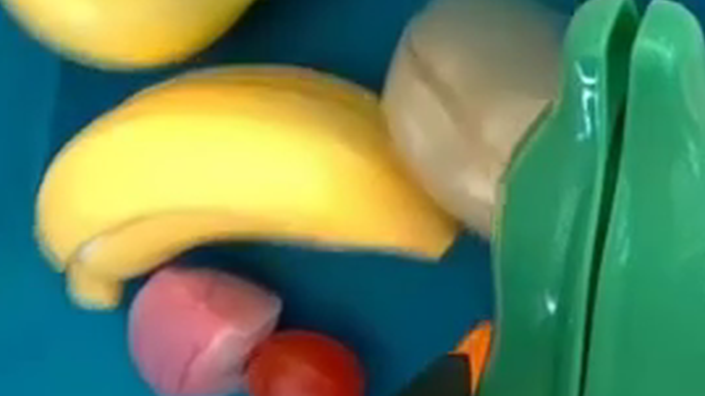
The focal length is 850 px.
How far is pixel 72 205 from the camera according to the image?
0.188 m

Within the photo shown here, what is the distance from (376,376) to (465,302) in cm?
2.9

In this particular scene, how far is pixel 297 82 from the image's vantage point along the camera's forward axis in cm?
17.0

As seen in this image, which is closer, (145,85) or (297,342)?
(297,342)

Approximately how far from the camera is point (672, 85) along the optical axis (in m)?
0.071

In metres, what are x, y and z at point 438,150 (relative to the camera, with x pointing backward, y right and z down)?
(-0.142, 0.015, -0.008)

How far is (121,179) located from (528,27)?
0.088 meters

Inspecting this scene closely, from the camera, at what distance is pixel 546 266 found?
0.076m

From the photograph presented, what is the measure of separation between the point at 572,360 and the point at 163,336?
13.3 cm

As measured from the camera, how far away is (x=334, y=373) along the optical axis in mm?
184

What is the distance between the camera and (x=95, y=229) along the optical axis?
187 millimetres

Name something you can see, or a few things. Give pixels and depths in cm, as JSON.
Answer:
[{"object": "banana", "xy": [234, 171], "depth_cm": 16.9}, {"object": "glossy green toy vegetable", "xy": [614, 263], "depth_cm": 7.2}]

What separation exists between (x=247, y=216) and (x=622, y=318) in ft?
0.348

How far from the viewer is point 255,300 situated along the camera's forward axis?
19.5 cm

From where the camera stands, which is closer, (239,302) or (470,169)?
(470,169)

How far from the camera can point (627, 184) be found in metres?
0.072

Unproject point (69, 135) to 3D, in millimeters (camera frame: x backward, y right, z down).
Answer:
(-220, -66, -15)

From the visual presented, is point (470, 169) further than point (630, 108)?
Yes
